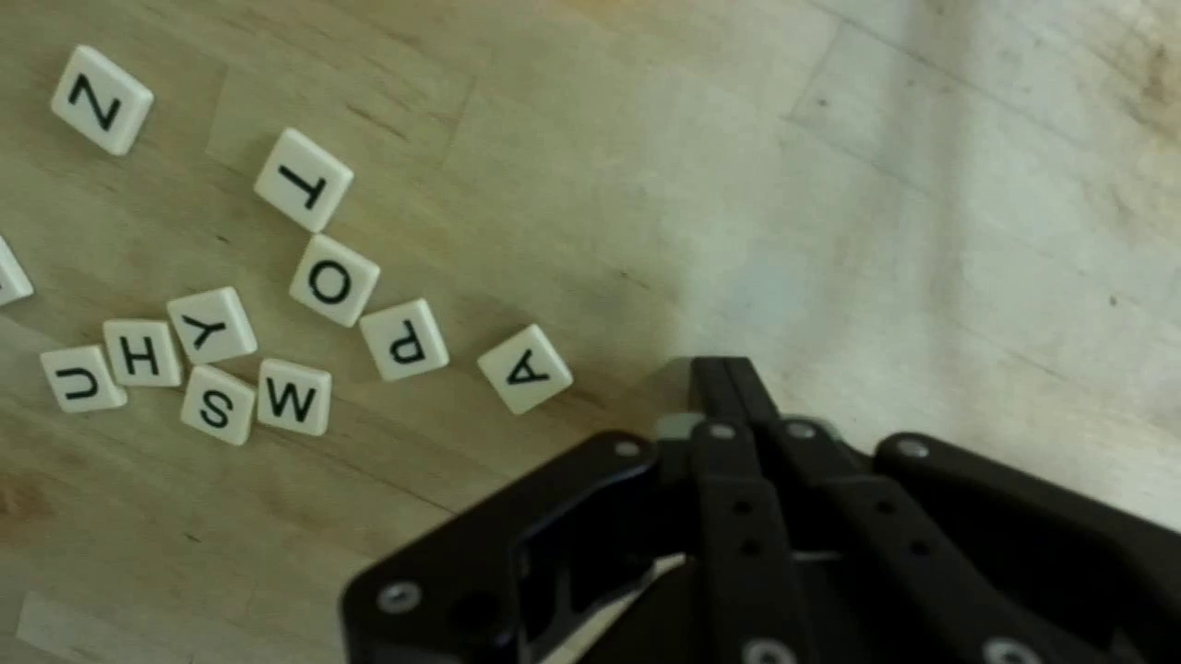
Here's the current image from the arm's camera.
If the picture were mirrored vertically, on which side of the partly hidden tile at (84, 388) would the lettered tile at (522, 365) show up, right or left? Right
To switch this shot from landscape to portrait, suppose you rotate it a quarter turn to the left, counterclockwise. Would the lettered tile at (522, 365) then sit below or above the partly hidden tile at (84, 388)? Above
